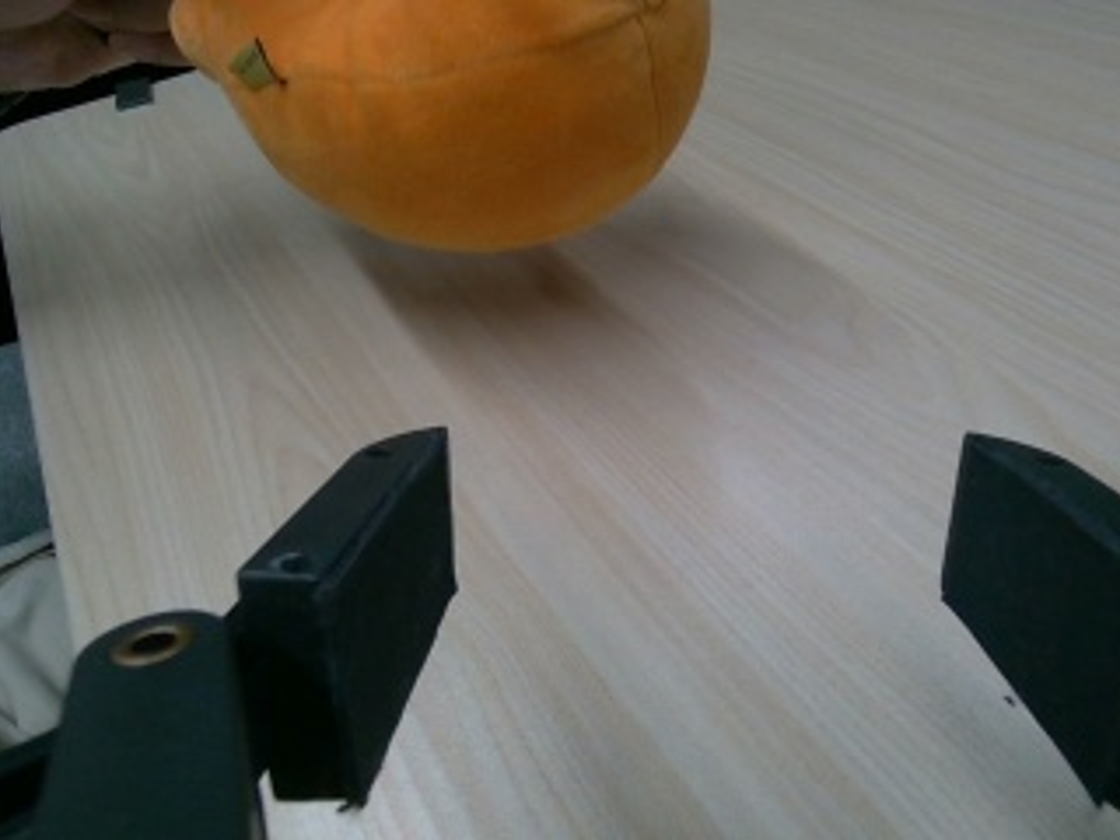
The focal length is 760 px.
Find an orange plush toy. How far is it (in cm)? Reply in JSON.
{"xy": [474, 120], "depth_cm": 18.9}
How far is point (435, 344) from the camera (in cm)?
27.2
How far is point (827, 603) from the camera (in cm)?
18.5
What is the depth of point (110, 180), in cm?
39.5
